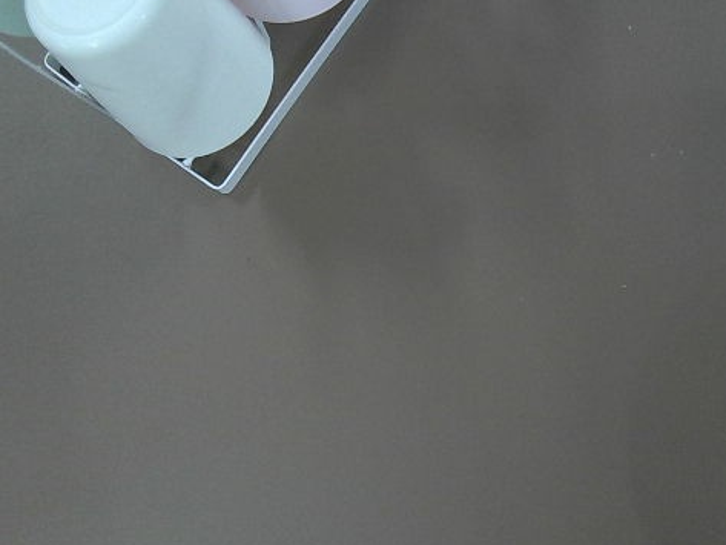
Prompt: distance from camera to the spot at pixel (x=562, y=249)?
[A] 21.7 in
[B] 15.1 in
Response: B

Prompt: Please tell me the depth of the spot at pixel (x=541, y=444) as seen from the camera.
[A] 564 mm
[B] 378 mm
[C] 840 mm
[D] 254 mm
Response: B

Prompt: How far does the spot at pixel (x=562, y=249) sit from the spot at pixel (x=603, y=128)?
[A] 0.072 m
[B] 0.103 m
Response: A

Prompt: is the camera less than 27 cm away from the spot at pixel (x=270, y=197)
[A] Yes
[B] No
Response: B

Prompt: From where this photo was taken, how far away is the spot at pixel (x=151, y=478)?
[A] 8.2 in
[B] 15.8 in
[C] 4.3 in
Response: B

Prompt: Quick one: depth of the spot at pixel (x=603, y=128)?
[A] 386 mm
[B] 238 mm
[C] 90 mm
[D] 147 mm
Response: A

